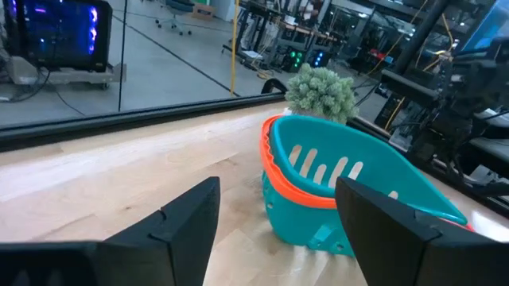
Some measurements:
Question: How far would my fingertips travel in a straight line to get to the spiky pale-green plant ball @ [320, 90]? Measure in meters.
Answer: 0.415

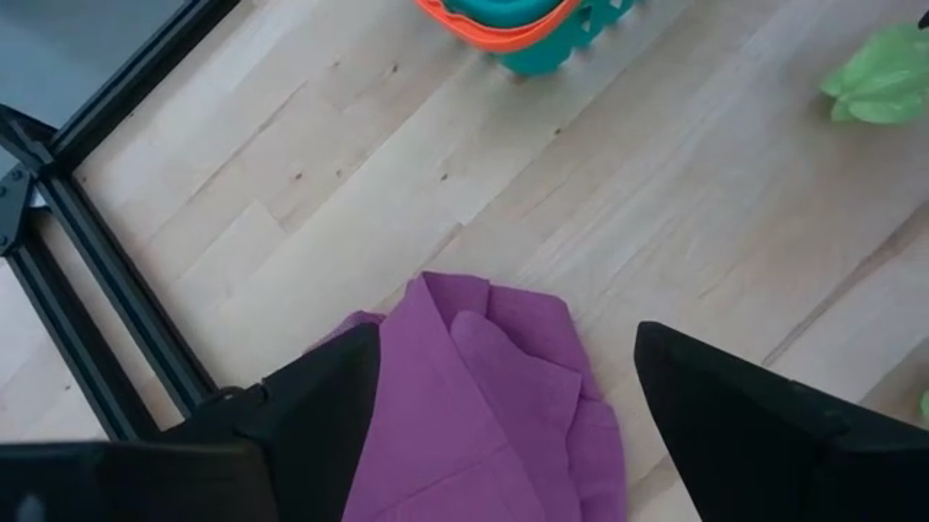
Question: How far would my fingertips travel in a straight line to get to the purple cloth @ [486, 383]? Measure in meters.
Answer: 0.135

